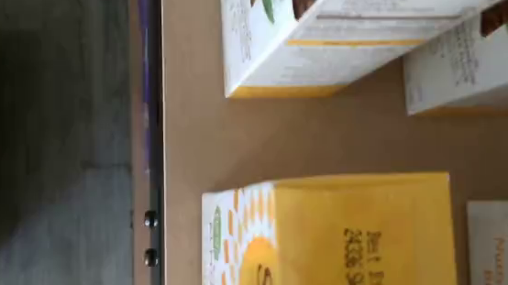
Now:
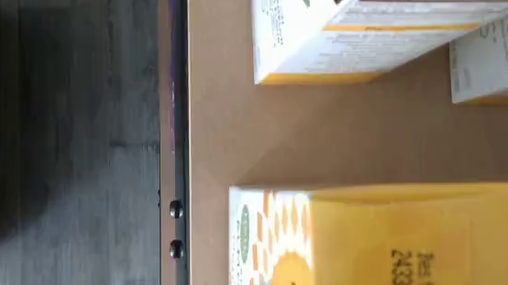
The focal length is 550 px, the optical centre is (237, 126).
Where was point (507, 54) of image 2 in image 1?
[453, 69]
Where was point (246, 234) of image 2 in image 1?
[218, 233]
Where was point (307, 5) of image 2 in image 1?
[272, 22]
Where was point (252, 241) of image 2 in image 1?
[224, 237]
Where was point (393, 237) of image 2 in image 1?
[346, 219]
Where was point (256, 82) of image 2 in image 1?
[227, 95]
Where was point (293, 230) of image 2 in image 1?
[260, 217]
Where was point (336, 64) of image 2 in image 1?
[299, 78]
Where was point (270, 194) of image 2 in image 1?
[240, 191]
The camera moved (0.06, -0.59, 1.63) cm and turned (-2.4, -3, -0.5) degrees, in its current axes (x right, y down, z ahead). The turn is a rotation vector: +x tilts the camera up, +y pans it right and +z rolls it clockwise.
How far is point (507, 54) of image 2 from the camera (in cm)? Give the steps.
Same point in image 1: (453, 69)
Lens distortion: small
Without the rotation = (453, 69) rotated by (2.4, 3, 0.5) degrees = (489, 46)
Parallax in x = 489 − 507 = -18 px
Pixels from centre = 489 − 237 = 252 px
Depth = (focal length × move right − pixels from centre × move ahead) ÷ parallax = (550 × 0.06 − 252 × 1.63) ÷ (-18) = (33 − 410.76) ÷ (-18) = -377.76 ÷ (-18) = 21.0 cm
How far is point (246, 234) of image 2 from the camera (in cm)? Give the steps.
Same point in image 1: (218, 233)
Lens distortion: small
Without the rotation = (218, 233) rotated by (2.4, 3, 0.5) degrees = (246, 209)
Parallax in y = 209 − 234 = -25 px
Pixels from centre = 209 − 126 = 83 px
Depth = (focal length × move down − pixels from centre × move ahead) ÷ parallax = (550 × (-0.59) − 83 × 1.63) ÷ (-25) = (-324.5 − 135.29) ÷ (-25) = -459.79 ÷ (-25) = 18.4 cm
